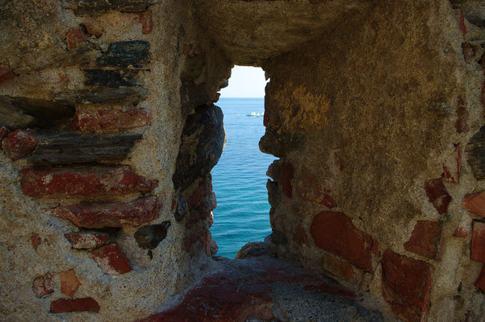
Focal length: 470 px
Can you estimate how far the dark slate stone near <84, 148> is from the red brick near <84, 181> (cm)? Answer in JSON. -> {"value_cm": 6.8}
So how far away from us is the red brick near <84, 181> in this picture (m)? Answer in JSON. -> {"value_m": 0.974}
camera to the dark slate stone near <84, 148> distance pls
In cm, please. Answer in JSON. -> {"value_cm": 98.0}
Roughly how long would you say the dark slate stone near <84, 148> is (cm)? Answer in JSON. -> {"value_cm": 22.9}
